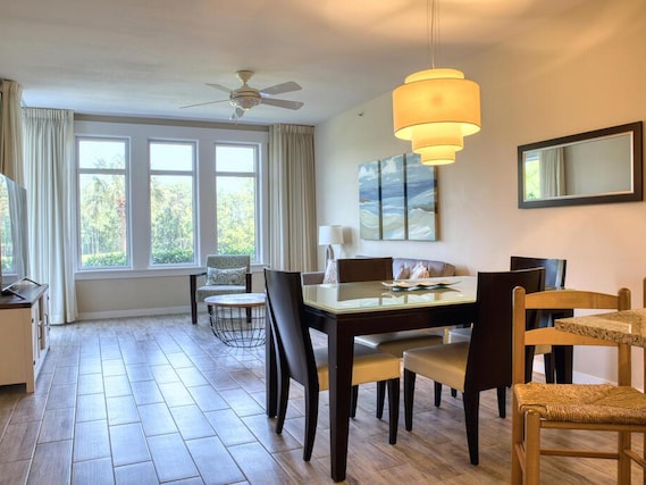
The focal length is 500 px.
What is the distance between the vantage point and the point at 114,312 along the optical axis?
6.73m

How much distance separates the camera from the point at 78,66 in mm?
4675

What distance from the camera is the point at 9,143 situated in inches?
198

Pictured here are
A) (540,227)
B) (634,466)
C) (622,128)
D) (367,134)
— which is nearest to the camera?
(634,466)

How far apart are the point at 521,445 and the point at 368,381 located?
0.89 metres

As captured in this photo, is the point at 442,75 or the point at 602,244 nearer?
the point at 442,75

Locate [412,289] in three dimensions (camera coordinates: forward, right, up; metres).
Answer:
(2.97, 0.53, -0.28)

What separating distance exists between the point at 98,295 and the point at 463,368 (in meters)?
5.60

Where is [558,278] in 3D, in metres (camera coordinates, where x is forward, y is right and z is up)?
(3.36, 1.56, -0.24)

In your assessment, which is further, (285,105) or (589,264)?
(285,105)

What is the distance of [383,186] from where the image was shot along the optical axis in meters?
5.93

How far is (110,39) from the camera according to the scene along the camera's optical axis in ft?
13.2

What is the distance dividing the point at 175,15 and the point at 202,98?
7.69 feet

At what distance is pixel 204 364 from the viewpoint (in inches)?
170

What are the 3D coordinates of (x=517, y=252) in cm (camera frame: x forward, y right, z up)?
(418, 160, -8)

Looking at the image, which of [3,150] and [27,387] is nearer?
[27,387]

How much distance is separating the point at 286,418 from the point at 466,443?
105cm

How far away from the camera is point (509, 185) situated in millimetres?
4258

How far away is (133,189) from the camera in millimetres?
6855

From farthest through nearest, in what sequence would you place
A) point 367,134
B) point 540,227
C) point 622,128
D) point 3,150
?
point 367,134
point 3,150
point 540,227
point 622,128

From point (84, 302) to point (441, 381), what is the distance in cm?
553

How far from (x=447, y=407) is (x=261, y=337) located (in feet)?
8.50

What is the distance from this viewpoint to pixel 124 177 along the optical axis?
6879mm
